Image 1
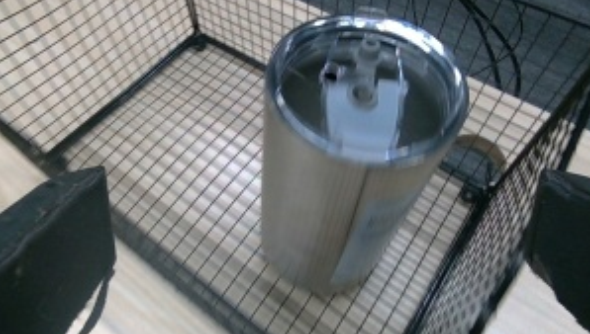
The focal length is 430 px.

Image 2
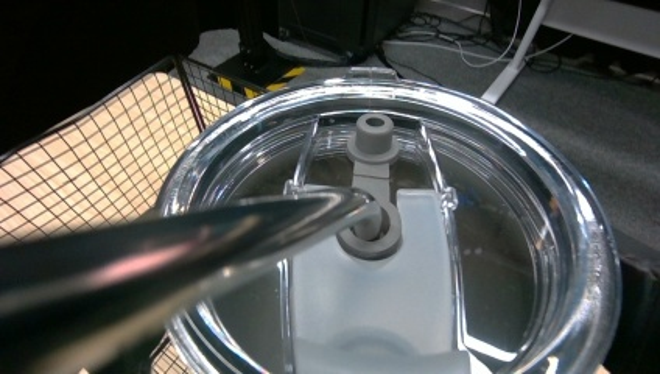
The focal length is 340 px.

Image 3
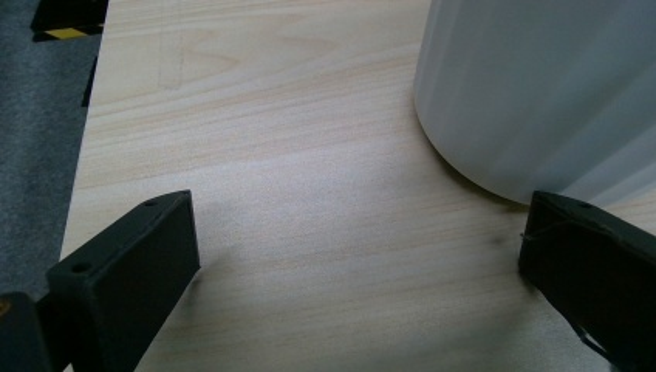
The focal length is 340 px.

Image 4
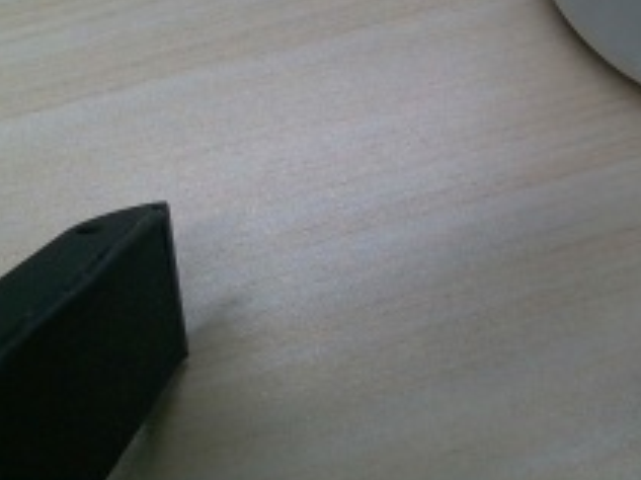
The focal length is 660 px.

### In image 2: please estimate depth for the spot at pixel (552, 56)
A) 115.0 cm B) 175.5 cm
B) 175.5 cm

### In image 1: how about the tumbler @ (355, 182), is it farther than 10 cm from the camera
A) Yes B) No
A) Yes

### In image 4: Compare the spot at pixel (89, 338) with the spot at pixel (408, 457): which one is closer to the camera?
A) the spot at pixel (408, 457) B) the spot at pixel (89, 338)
B) the spot at pixel (89, 338)

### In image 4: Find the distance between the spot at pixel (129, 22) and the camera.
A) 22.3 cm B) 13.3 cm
B) 13.3 cm

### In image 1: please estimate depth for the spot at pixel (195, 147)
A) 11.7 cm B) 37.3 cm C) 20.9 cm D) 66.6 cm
B) 37.3 cm

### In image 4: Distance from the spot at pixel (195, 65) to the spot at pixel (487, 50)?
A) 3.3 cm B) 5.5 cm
B) 5.5 cm

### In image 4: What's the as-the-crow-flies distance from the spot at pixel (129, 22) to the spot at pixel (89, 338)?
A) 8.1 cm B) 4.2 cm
A) 8.1 cm

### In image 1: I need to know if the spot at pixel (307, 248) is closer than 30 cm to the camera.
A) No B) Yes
B) Yes

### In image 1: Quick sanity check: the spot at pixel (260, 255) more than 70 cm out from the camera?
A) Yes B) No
B) No

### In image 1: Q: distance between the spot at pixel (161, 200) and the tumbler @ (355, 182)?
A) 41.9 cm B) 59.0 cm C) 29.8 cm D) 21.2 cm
D) 21.2 cm

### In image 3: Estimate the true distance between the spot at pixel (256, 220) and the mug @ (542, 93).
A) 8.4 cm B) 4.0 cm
A) 8.4 cm

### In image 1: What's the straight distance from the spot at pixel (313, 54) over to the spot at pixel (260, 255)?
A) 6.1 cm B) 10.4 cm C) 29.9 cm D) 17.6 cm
D) 17.6 cm

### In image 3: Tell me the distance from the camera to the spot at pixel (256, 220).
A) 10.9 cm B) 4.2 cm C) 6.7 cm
A) 10.9 cm

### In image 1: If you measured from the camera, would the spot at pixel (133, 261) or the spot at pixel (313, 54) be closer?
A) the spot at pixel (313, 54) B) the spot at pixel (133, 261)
A) the spot at pixel (313, 54)

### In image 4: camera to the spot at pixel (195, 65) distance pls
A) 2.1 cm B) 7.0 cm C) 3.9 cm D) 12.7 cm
D) 12.7 cm

